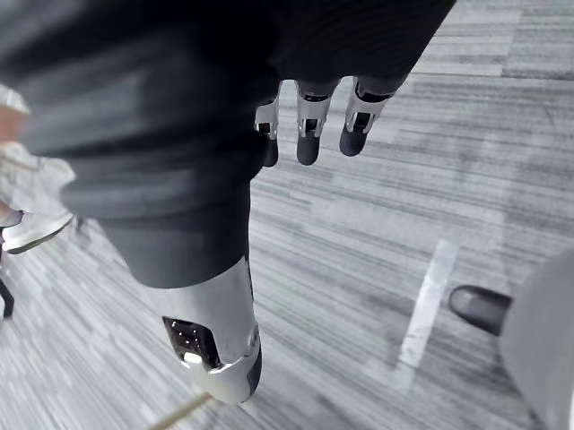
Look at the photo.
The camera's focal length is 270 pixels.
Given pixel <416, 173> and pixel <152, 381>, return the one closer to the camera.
pixel <416, 173>
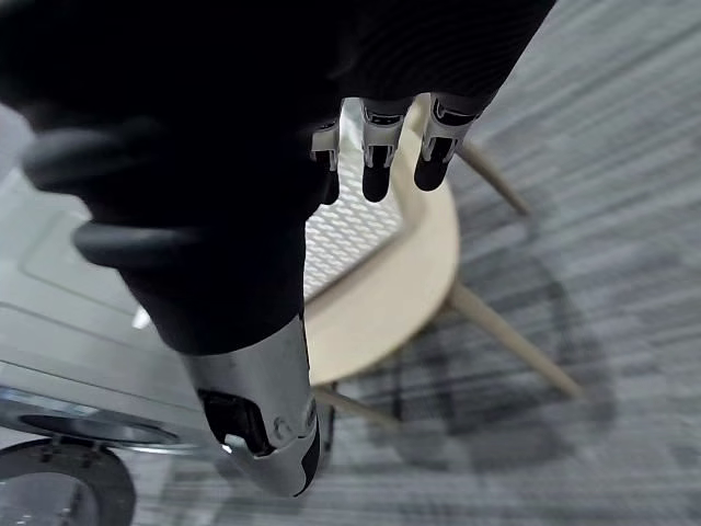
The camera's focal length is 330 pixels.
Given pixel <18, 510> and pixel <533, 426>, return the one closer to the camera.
pixel <533, 426>
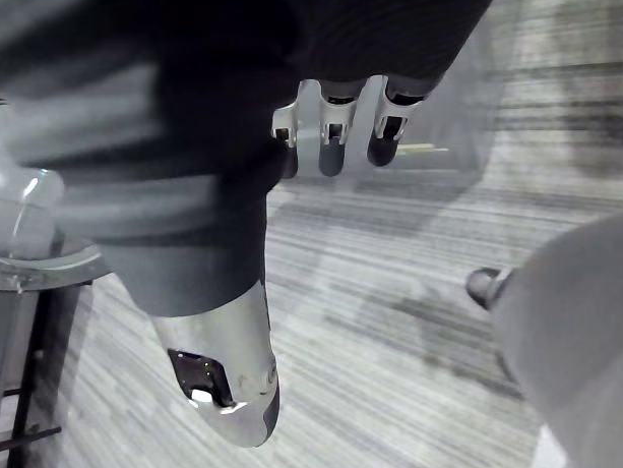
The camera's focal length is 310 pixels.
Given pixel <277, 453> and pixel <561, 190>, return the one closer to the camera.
pixel <561, 190>
